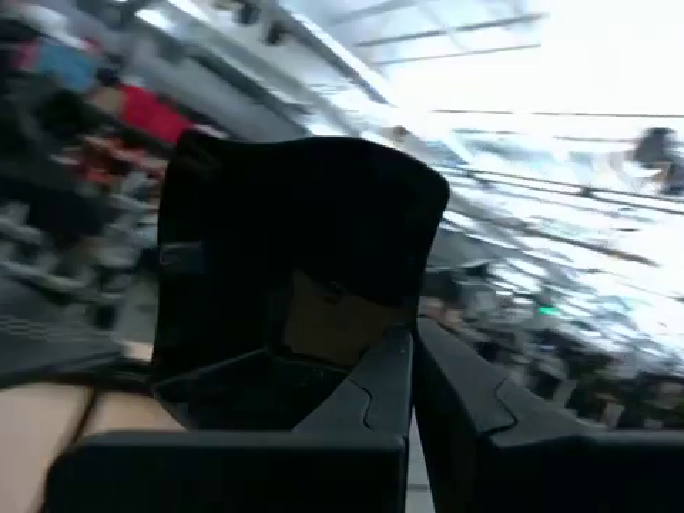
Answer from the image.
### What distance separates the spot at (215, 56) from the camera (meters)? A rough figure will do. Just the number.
4.4

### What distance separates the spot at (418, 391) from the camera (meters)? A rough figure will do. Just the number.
0.1

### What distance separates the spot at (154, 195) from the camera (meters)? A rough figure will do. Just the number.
2.0

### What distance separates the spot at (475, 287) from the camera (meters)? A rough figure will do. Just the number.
4.8

